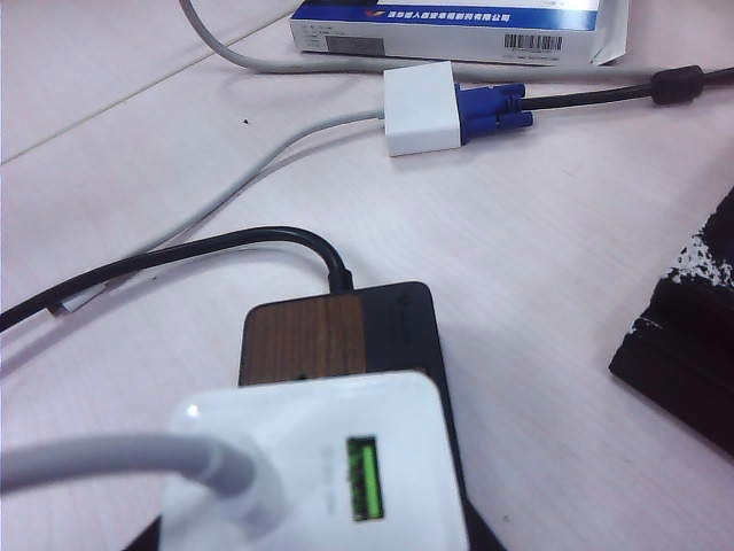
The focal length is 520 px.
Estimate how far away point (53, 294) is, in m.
0.24
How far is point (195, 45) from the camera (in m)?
0.39
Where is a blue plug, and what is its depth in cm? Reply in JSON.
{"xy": [490, 109], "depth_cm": 27.1}
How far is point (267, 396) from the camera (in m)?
0.08
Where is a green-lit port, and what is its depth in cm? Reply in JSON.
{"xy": [360, 448], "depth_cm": 8.0}
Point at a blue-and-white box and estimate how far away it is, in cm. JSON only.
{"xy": [502, 31], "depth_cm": 29.8}
